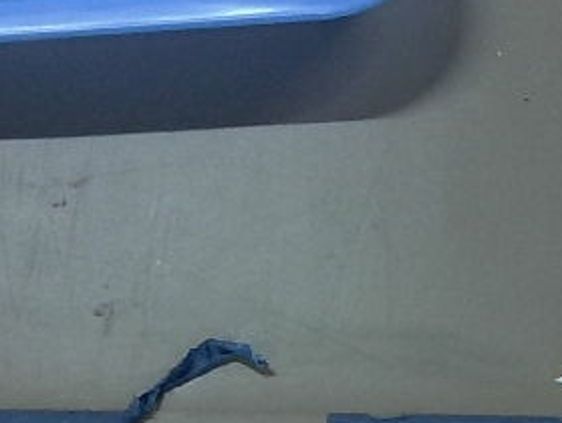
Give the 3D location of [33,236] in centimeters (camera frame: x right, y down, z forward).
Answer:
(-7.4, 0.8, 29.7)

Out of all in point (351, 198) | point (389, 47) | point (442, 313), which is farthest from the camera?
point (389, 47)

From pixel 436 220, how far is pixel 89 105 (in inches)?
4.64

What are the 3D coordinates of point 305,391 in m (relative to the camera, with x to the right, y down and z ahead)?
(0.006, 0.050, 0.259)

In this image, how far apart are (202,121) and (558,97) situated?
11.1cm

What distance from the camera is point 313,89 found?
11.87 inches

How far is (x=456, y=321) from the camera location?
10.21 inches

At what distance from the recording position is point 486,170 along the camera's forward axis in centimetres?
27.8

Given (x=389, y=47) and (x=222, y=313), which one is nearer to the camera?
(x=222, y=313)

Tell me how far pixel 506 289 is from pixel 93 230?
0.410ft

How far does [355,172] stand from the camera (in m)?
0.286

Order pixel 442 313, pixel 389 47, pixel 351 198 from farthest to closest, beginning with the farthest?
pixel 389 47 > pixel 351 198 > pixel 442 313

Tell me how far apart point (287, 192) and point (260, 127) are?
24 millimetres

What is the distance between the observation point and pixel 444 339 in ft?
0.846

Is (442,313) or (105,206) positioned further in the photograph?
(105,206)

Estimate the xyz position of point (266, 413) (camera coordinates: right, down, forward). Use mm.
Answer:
(-4, 56, 258)

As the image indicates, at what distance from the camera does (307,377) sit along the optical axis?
26.1cm

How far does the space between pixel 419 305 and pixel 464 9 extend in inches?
4.04

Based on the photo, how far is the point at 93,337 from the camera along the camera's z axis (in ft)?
0.914

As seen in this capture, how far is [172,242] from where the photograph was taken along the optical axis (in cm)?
28.7

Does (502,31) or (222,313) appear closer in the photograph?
(222,313)

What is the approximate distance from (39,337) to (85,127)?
0.227 ft

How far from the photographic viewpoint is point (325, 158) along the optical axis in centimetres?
29.0
